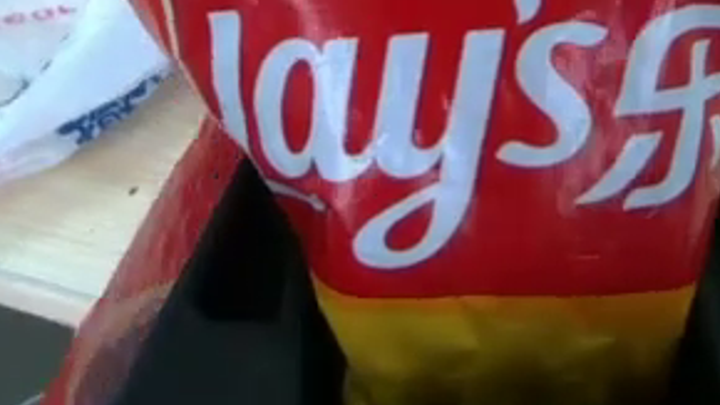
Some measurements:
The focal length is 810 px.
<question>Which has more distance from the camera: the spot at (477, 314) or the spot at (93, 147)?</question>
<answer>The spot at (93, 147)</answer>
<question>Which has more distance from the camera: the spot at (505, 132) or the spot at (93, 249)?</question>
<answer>The spot at (93, 249)</answer>
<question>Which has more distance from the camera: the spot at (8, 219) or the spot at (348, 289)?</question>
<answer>The spot at (8, 219)</answer>
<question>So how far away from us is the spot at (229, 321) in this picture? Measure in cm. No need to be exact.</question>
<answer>Around 8 cm</answer>
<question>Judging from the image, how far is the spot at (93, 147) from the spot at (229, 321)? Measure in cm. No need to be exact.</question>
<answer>Around 30 cm</answer>
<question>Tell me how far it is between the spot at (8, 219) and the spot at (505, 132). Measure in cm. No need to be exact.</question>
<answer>Around 31 cm</answer>
